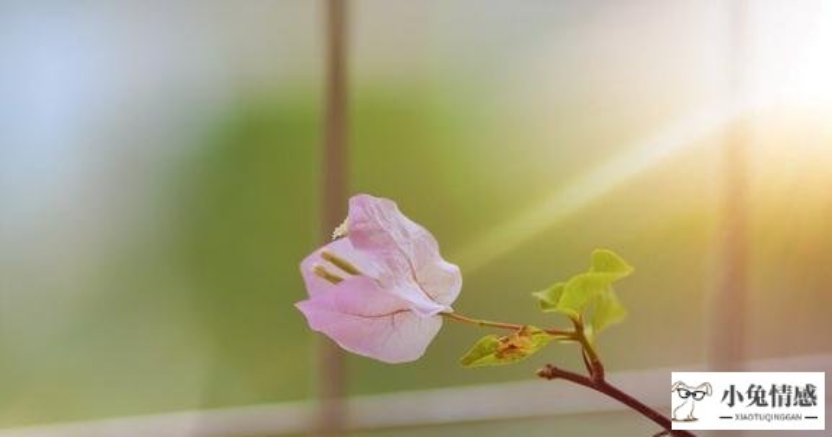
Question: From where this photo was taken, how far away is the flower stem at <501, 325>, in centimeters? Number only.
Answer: 28.7

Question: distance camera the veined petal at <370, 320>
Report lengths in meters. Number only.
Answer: 0.269

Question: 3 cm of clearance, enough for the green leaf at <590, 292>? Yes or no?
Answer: yes

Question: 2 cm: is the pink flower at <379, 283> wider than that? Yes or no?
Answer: yes

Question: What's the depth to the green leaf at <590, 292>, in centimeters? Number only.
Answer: 26.2

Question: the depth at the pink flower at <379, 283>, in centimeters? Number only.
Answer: 26.6

